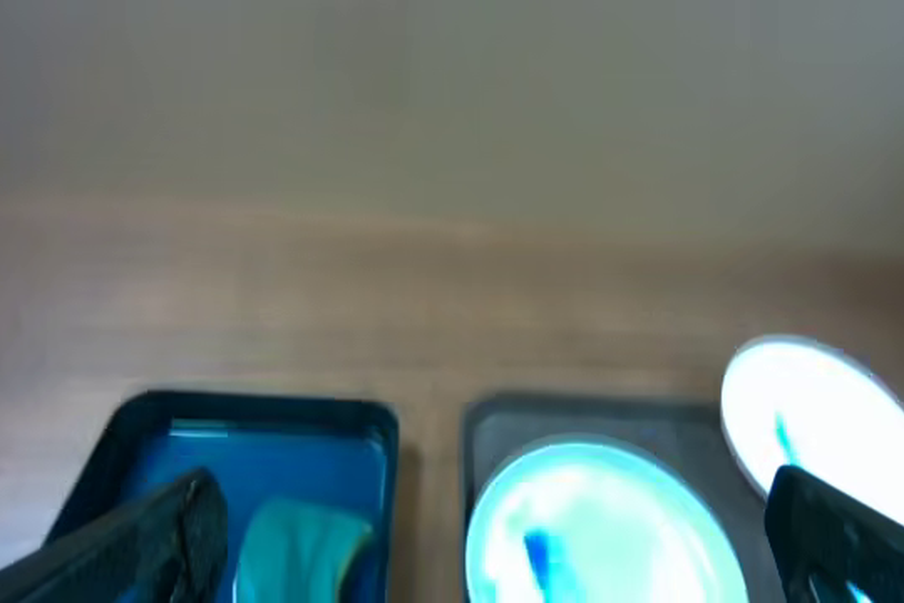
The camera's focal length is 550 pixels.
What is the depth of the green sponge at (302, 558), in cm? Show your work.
Real size ≈ 6.2 cm
Opposite edges: (241, 546), (346, 567)
Size in pixels = √((346 - 241)² + (567 - 546)²) = 107 px
Distance = focal length · real size / size in pixels = 550 · 6.2 / 107 = 31.9 cm
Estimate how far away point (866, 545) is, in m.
0.069
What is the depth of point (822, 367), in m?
0.502
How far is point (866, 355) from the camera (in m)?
0.595
